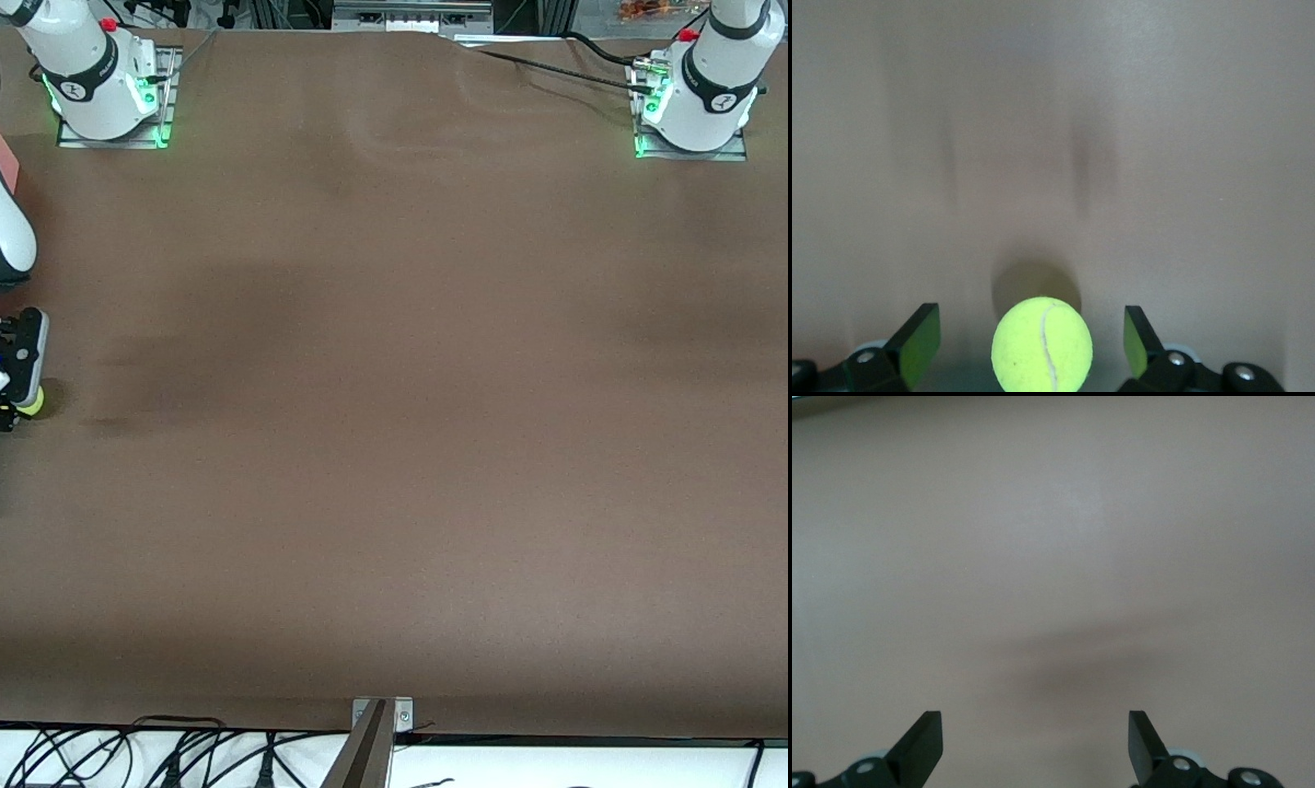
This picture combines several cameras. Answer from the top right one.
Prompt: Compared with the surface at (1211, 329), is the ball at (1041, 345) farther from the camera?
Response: No

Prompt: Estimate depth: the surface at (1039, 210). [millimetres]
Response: About 229 millimetres

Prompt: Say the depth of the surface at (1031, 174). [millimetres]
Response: About 226 millimetres

